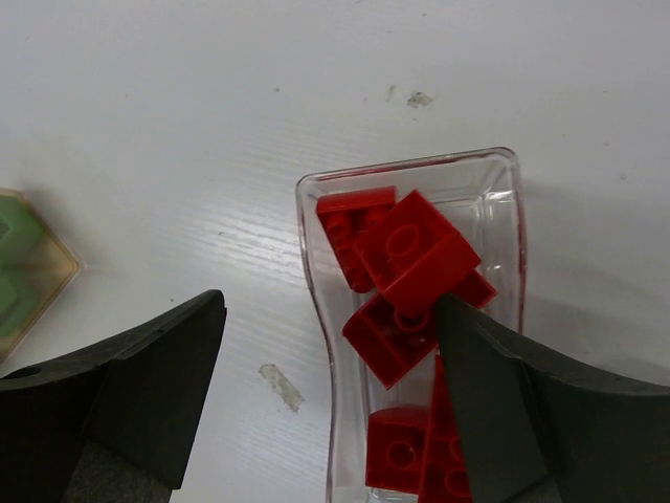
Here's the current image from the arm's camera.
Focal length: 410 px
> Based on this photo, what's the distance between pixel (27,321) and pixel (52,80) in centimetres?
roughly 15.3cm
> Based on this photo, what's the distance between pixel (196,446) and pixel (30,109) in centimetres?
roughly 23.7cm
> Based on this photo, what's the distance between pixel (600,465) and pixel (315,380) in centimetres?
roughly 17.3cm
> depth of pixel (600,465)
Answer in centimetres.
roughly 5.7cm
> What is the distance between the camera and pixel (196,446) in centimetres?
roughly 23.1cm
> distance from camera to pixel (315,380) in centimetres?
roughly 21.7cm
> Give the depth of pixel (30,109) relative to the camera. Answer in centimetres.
roughly 26.4cm
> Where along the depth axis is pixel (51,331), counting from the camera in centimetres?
roughly 25.5cm
